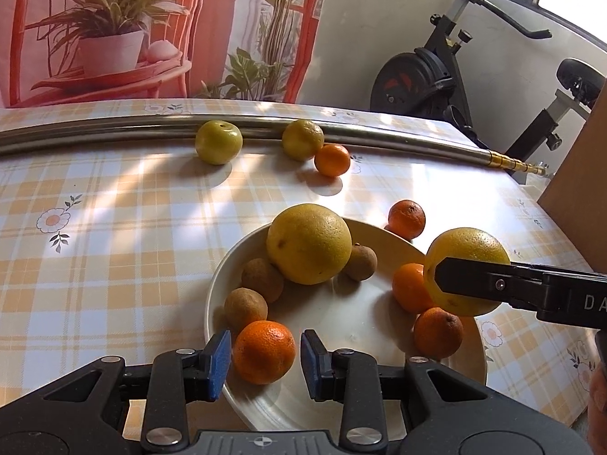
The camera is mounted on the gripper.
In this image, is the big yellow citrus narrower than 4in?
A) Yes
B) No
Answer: A)
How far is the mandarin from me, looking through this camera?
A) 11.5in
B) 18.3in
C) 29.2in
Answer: A)
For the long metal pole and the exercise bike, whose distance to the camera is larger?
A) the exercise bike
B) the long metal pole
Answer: A)
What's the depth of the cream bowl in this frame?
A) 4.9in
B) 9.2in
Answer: B)
